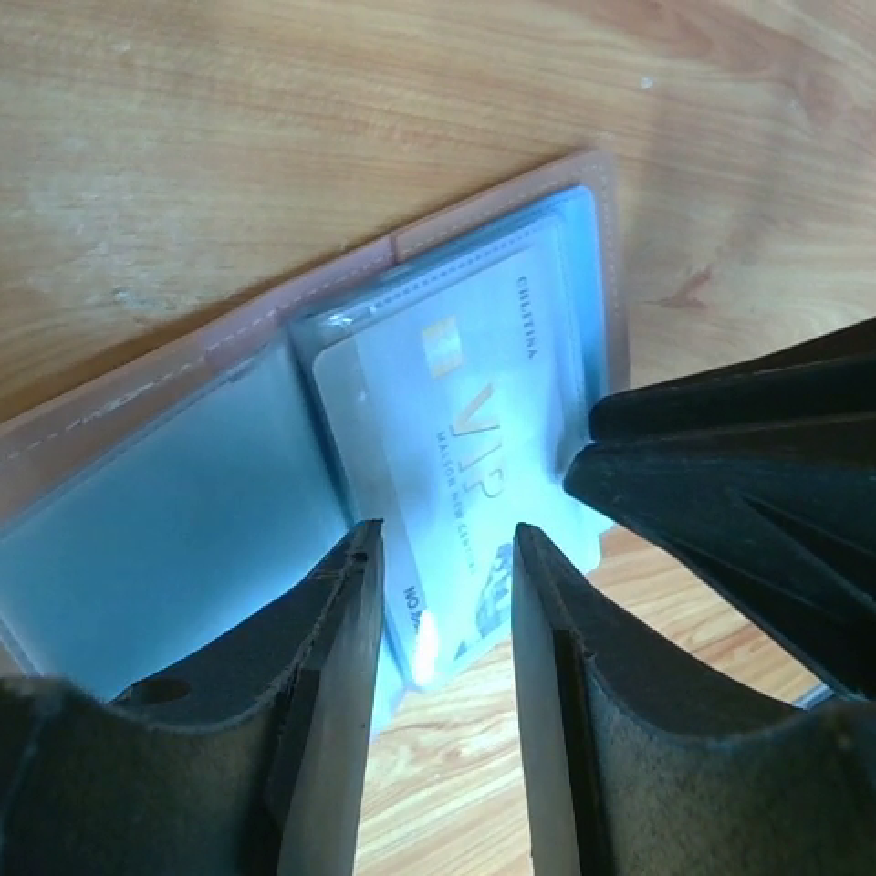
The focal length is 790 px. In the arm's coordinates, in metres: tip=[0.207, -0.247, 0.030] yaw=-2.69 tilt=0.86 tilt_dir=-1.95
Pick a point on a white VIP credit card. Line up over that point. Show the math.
White VIP credit card: pixel (451, 393)
Where the gripper would land: (399, 513)
Offset right in the image ≈ 0.013 m
Offset up in the image ≈ 0.023 m
Image right, in the arm's axes = (cos(yaw), sin(yaw)) = (cos(-2.69), sin(-2.69)) = (-0.900, -0.436)
Image up, in the arm's axes = (-sin(yaw), cos(yaw)) = (0.436, -0.900)
Move = offset right × image right + offset up × image up = 0.013 × (-0.900, -0.436) + 0.023 × (0.436, -0.900) = (-0.002, -0.026) m
New position = tip + move = (0.207, -0.247) + (-0.002, -0.026) = (0.205, -0.273) m
Length of the move = √((-0.002)² + (-0.026)²) = 0.026 m
Lined up before moving (within 0.02 m)? 0.026 ≥ 0.02, so no
